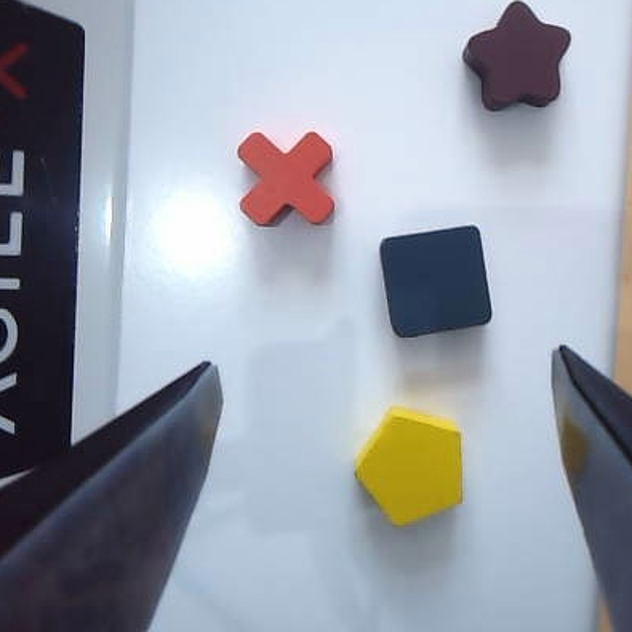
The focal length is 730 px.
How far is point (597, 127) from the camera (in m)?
0.234
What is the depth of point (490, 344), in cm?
23.4
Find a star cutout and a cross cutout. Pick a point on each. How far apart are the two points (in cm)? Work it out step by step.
Star cutout: at (516, 56), depth ≈ 22.2 cm
Cross cutout: at (287, 184), depth ≈ 21.7 cm
Offset in the image plane ≈ 7.9 cm
Depth offset = 22.2 − 21.7 = 0.5 cm
Distance = √(offset in the image plane² + depth offset²) = √(7.9² + 0.5²) = 7.9 cm
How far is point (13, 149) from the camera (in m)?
0.222
